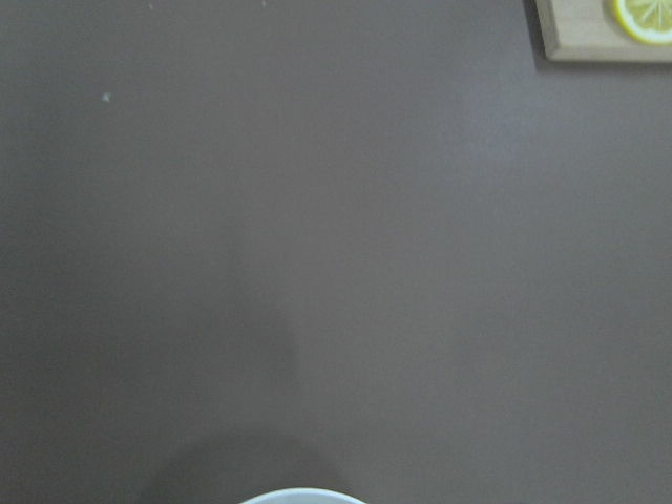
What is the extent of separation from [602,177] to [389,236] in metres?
0.141

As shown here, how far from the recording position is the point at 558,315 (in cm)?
28.2

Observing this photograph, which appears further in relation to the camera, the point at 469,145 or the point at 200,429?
the point at 469,145

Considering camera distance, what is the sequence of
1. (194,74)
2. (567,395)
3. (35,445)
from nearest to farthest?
1. (35,445)
2. (567,395)
3. (194,74)

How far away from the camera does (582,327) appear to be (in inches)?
11.09

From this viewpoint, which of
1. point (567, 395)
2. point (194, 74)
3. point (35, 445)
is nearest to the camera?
point (35, 445)

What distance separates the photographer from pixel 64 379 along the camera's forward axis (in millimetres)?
252

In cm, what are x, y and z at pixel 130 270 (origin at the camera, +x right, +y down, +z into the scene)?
(-11.3, 0.8, 26.7)

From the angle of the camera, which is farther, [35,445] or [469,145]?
[469,145]

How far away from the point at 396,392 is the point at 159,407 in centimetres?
12.5

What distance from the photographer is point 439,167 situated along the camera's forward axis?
0.296 meters

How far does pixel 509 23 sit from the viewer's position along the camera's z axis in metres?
0.323

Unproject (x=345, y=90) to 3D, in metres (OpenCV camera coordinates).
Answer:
(0.006, -0.101, 0.302)

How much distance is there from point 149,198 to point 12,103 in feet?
0.328

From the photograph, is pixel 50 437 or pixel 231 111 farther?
pixel 231 111

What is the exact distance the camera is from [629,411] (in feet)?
0.897

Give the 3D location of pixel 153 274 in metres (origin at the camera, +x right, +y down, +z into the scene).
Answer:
(-0.100, 0.011, 0.268)

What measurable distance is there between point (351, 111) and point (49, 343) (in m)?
0.213

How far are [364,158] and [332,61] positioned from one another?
67mm

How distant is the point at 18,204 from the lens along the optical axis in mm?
270

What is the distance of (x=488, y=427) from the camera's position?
265 mm

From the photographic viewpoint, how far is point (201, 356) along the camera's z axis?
0.855ft

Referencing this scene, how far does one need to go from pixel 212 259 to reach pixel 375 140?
0.120m
